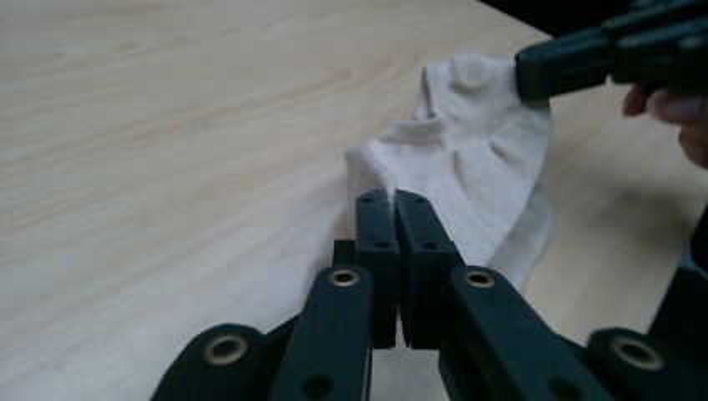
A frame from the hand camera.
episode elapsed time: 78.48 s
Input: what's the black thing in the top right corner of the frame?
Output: It looks like part of another black gripper, with a person's fingers just below it.
Input: How much distance separates the camera from the fabric at <466, 157>?
Output: Maybe 16.5 cm.
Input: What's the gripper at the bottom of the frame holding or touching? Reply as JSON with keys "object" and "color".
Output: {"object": "sock-like piece of cloth", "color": "off-white"}
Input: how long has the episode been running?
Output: 78.48 s
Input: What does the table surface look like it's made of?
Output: It looks like light wood or a wood-grain laminate.
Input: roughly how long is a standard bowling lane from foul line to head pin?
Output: About 18.3 m (60 ft)
